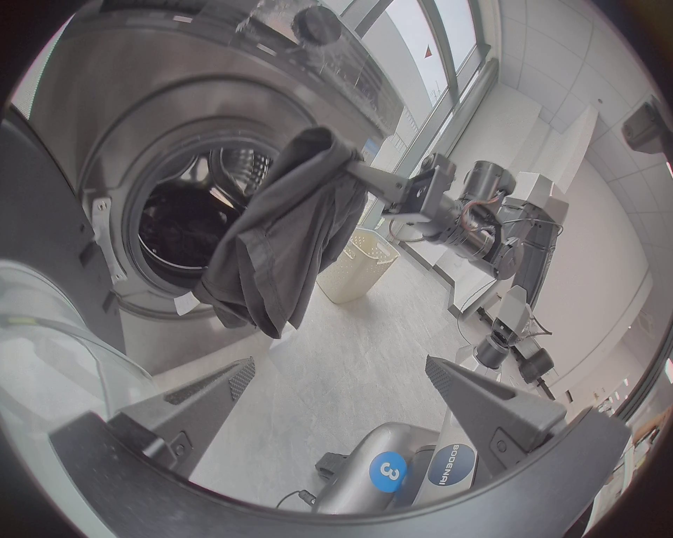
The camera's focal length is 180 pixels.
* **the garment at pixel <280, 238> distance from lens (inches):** 6.7
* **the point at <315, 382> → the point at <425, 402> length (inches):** 23.5
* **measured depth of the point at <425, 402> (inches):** 28.7
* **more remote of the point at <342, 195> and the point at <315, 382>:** point at <315, 382>
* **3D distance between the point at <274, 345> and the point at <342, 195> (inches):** 25.3
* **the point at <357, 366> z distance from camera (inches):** 29.4
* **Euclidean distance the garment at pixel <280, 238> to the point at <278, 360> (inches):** 23.3
